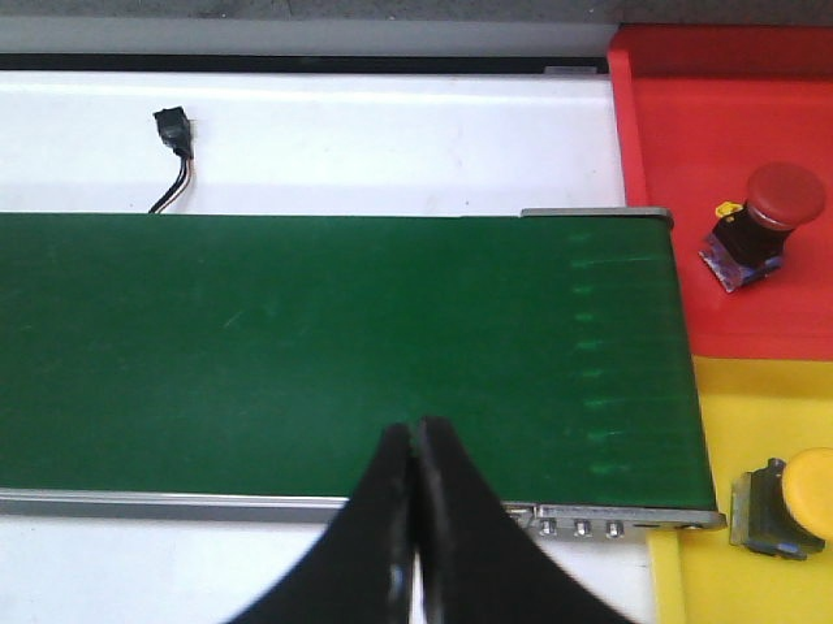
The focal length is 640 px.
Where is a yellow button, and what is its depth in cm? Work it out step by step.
Location: (808, 473)
Edge pixels: (807, 450), (807, 529)
Size in pixels = 529 - 450 = 79 px
Actual size ≈ 3.2 cm
Distance from the camera = focal length · actual size / size in pixels = 640 · 3.2 / 79 = 25.9 cm
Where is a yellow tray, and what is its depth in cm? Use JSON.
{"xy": [768, 408], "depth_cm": 35.5}
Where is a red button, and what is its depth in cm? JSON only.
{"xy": [785, 191], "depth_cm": 33.2}
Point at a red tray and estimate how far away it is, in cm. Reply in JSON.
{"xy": [719, 103], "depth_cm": 45.7}
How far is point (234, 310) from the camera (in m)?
0.32
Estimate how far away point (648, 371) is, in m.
0.30
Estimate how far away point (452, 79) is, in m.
0.48
